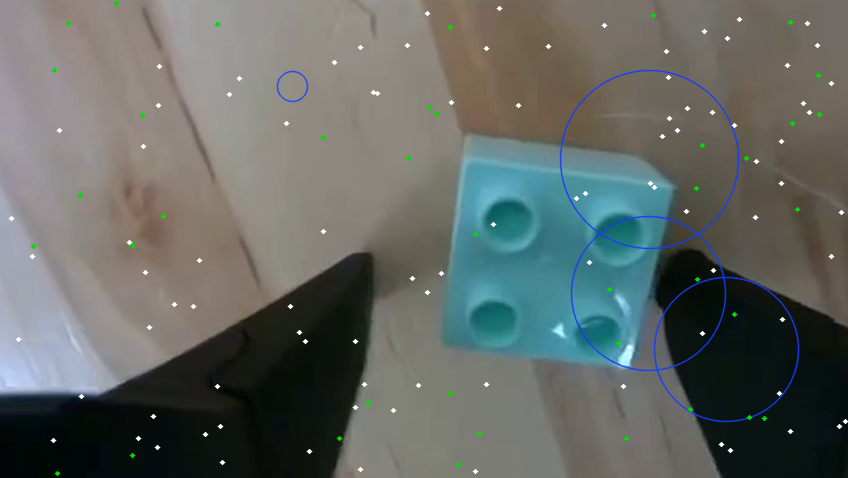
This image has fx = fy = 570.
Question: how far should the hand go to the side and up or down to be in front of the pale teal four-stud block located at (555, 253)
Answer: 0.2 cm to the right; 1.8 cm up

